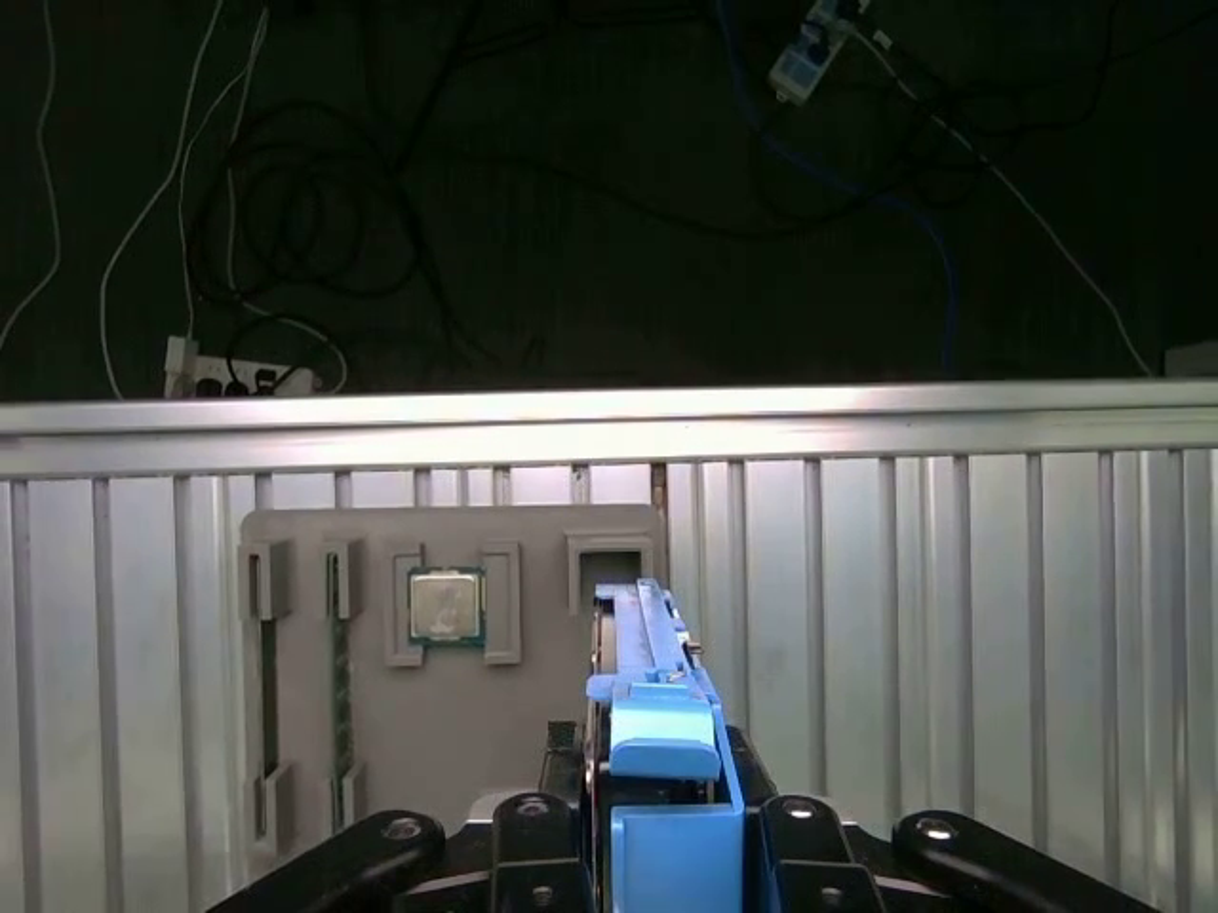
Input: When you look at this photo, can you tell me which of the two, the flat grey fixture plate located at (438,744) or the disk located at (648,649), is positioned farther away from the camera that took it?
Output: The flat grey fixture plate is more distant.
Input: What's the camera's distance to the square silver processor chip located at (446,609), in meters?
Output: Approximately 0.360 m.
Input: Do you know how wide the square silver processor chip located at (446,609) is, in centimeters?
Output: Best guess: 3.6 cm.
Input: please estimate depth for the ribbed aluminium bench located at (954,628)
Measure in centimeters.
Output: Somewhere near 39.6 cm.
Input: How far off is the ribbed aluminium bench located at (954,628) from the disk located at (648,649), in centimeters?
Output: Somewhere around 29.0 cm.
